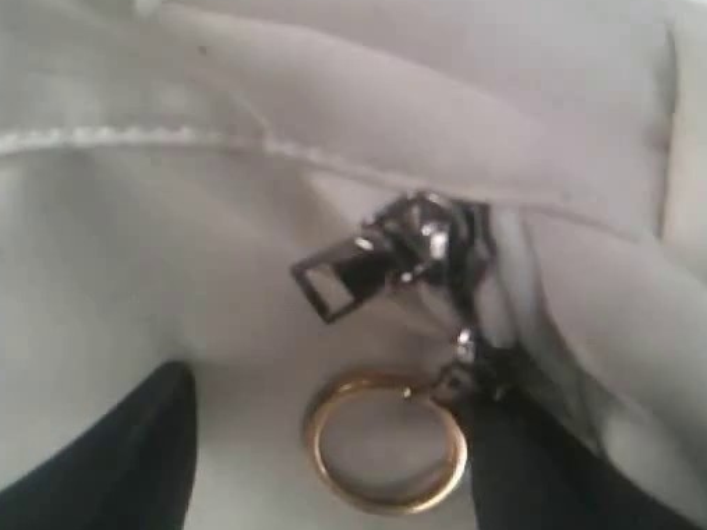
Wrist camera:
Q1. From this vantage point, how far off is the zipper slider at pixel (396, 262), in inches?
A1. 3.8 in

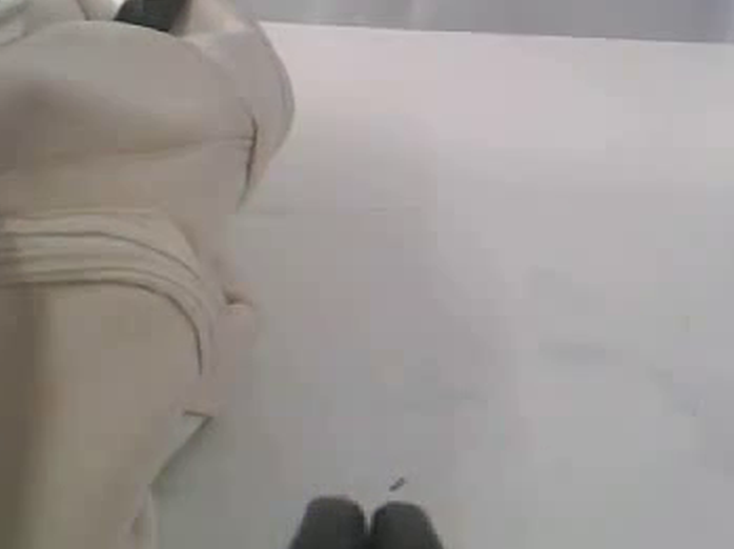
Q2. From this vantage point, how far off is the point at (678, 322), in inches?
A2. 17.3 in

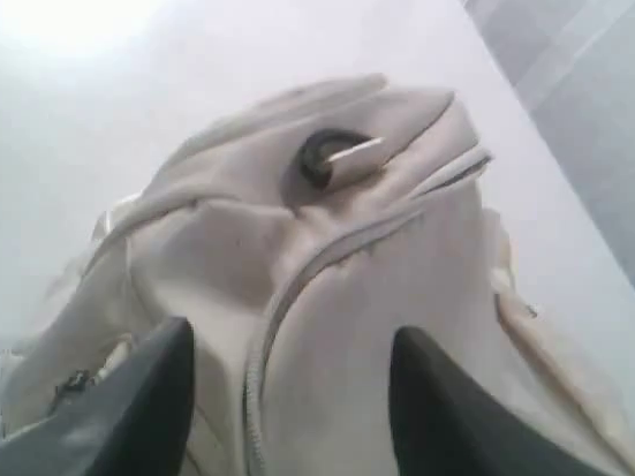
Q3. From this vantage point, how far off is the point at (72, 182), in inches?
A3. 16.0 in

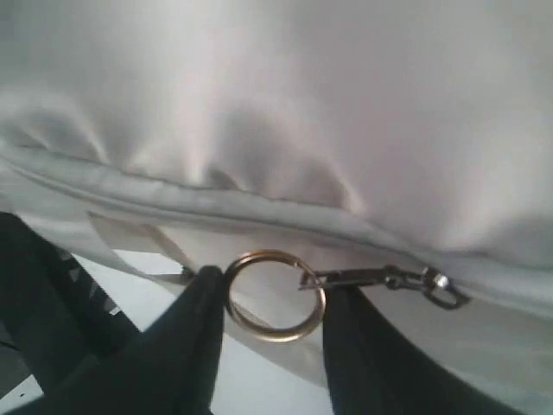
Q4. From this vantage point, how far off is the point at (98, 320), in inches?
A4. 15.9 in

